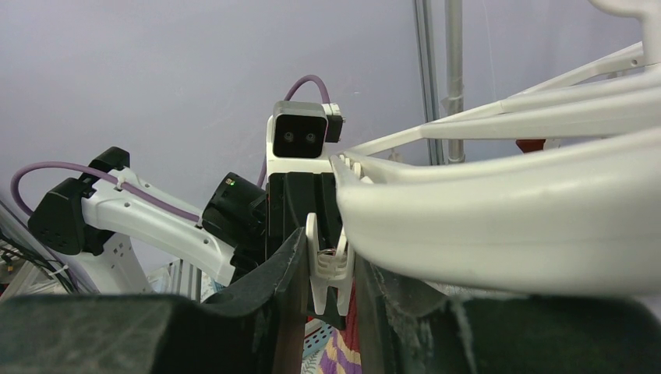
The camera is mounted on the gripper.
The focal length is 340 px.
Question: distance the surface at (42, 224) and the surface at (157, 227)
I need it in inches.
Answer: Roughly 5.5 in.

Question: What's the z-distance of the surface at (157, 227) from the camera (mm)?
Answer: Roughly 360 mm.

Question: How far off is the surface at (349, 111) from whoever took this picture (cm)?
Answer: Roughly 86.0 cm.

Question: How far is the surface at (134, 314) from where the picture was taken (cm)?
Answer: Roughly 3.3 cm.

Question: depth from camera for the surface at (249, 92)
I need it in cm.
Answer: Roughly 76.3 cm.

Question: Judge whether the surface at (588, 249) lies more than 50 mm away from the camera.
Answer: Yes.

